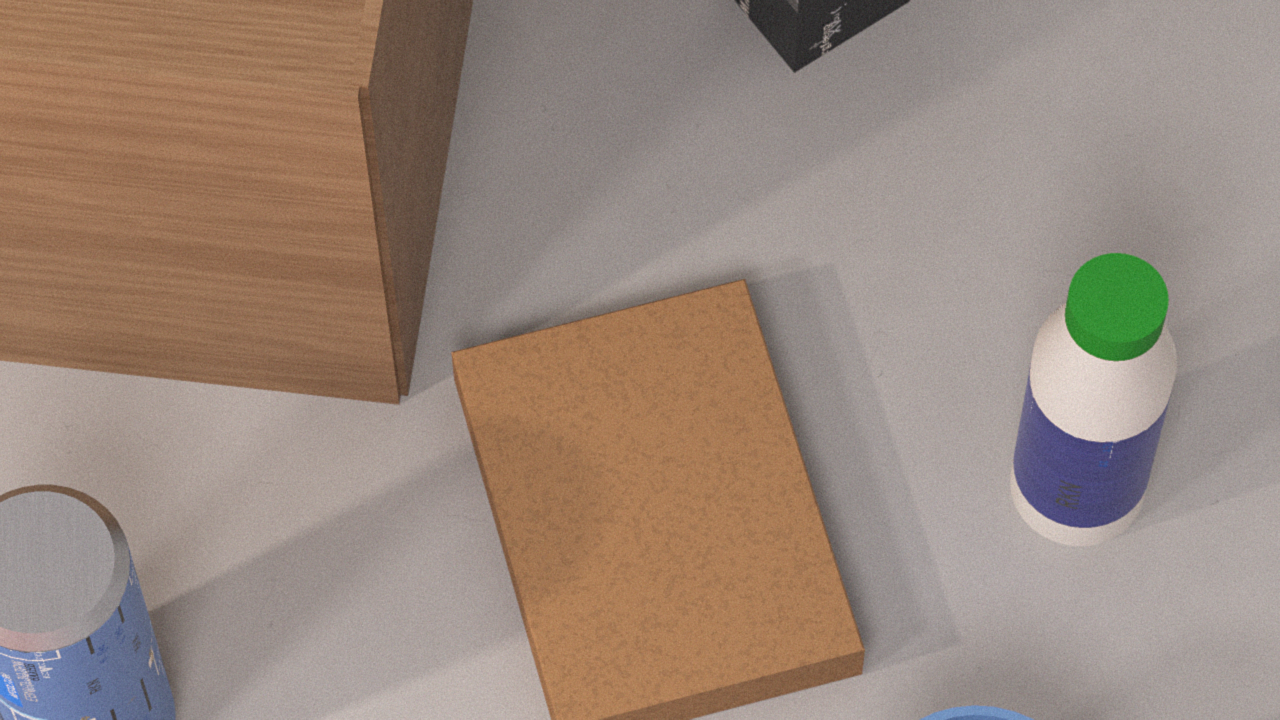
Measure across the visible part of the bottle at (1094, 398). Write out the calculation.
Physical span ≈ 4.4 cm
Edge pixels: (1027, 383), (1165, 415)
Span in the image = √((1165 - 1027)² + (415 - 383)²) = 142 px
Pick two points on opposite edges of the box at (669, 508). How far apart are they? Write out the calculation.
Physical span ≈ 10.2 cm
Edge pixels: (504, 556), (806, 470)
Span in the image = √((806 - 504)² + (556 - 470)²) = 314 px
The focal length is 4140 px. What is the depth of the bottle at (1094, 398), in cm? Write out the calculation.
Distance = focal length · physical span / span in the image = 4140 · 4.4 / 142 = 128.3 cm
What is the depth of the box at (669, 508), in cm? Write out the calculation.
Distance = focal length · physical span / span in the image = 4140 · 10.2 / 314 = 134.5 cm
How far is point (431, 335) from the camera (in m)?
1.39
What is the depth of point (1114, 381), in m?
1.25
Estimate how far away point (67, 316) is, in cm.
134.6
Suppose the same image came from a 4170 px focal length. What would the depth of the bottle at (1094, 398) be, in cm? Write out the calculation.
Distance = focal length · physical span / span in the image = 4170 · 4.4 / 142 = 129.2 cm
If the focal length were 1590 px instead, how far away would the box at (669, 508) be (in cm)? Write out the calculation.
Distance = focal length · physical span / span in the image = 1590 · 10.2 / 314 = 51.6 cm
